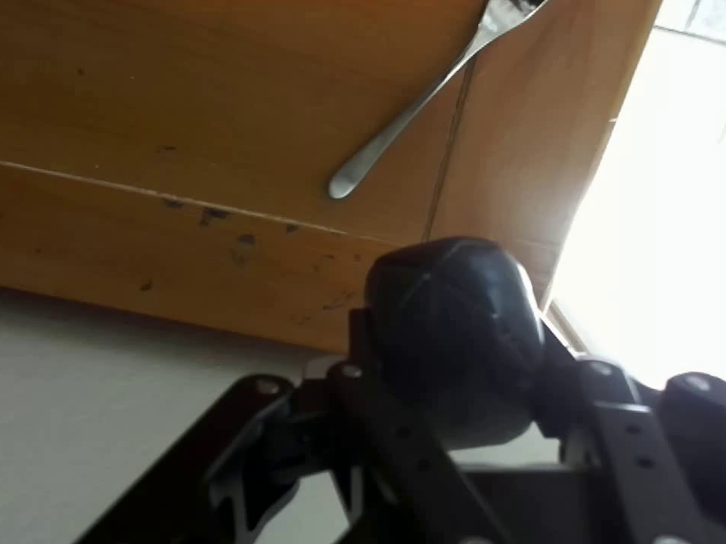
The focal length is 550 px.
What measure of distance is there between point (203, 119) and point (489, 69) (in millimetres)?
156

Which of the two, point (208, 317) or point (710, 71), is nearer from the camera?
point (208, 317)

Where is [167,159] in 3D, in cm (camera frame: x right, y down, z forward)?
(-11.2, -6.4, 31.5)

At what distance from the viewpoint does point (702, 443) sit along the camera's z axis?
4.61 inches

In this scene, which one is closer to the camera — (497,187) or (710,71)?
(497,187)

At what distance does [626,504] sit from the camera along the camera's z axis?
0.256ft

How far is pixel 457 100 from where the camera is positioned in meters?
0.297

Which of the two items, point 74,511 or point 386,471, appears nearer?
point 386,471

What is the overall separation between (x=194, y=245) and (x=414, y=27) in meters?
0.176

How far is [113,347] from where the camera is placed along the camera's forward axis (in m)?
0.351

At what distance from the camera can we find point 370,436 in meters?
0.096

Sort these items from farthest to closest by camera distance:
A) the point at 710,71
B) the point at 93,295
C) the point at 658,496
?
1. the point at 710,71
2. the point at 93,295
3. the point at 658,496

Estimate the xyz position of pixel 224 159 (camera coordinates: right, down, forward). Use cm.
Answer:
(-7.9, -6.4, 31.4)

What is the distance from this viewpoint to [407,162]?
0.311 metres

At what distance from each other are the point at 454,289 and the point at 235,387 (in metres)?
0.058

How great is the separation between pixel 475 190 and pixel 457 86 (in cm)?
5.7

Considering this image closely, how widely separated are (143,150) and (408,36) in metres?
0.160

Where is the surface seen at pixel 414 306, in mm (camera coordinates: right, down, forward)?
(13, 9, 139)

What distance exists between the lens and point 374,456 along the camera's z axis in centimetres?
9.2

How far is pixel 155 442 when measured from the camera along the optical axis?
0.293 metres

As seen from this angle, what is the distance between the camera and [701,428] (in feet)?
0.380

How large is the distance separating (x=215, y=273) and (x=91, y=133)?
106mm

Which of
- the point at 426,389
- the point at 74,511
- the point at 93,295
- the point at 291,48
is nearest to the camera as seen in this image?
the point at 426,389
